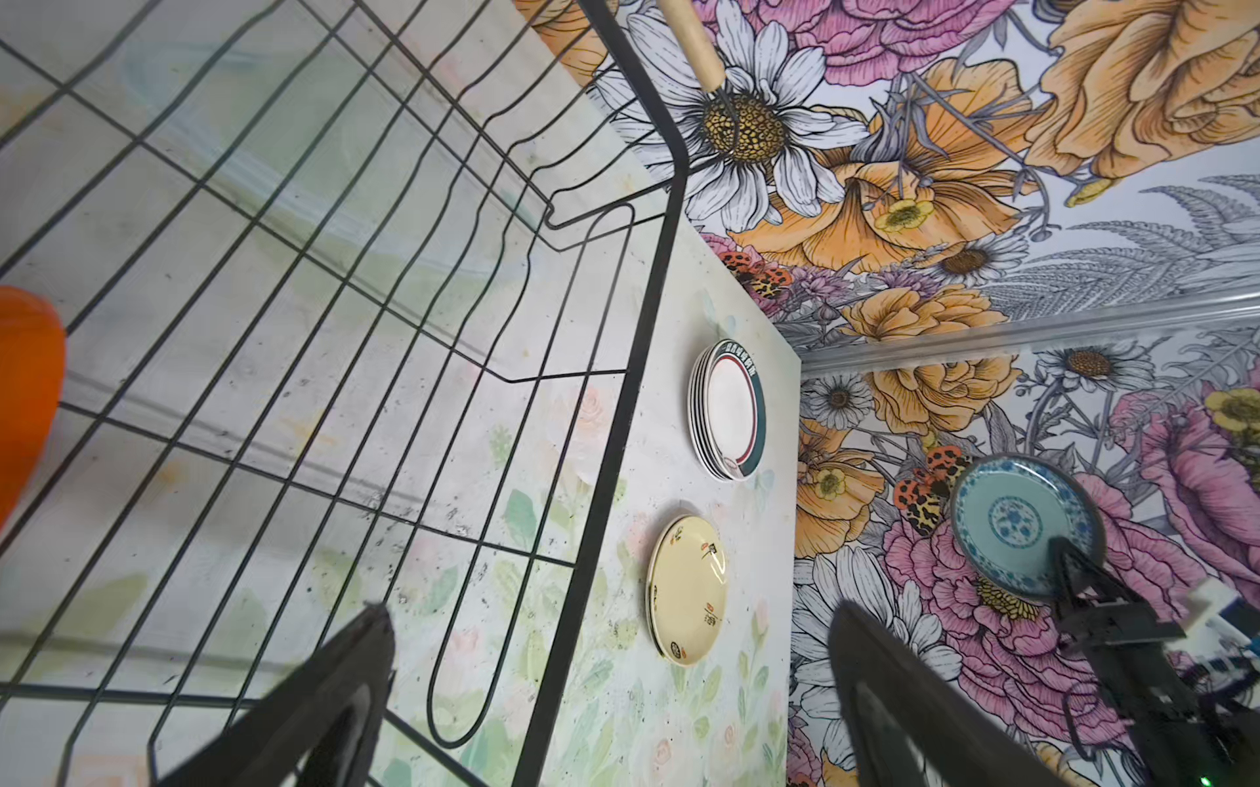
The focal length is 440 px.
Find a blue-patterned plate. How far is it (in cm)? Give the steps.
Position in the image: (1017, 504)
Edges: (970, 560), (1078, 484)
Apparent size = sqrt((1078 - 970)^2 + (560 - 484)^2) = 132 px
Real size ≈ 14.3 cm
Distance = focal length * real size / apparent size = 440 * 14.3 / 132 = 47.7 cm
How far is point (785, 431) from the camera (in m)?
0.83
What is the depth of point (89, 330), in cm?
21.1
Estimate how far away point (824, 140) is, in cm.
51.8
